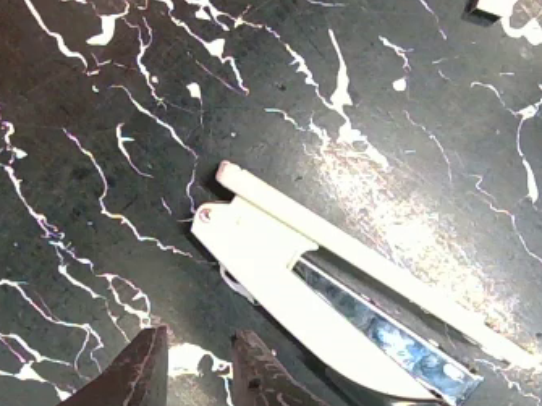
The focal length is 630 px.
Q: Estimate how far from the lens point (410, 196) is.
A: The depth is 29.1 centimetres.
Q: what is distance between point (410, 196) and point (20, 20)
A: It's about 19.1 centimetres.
Q: Is point (466, 136) more distant from the camera than 10 centimetres? (yes/no)
A: Yes.
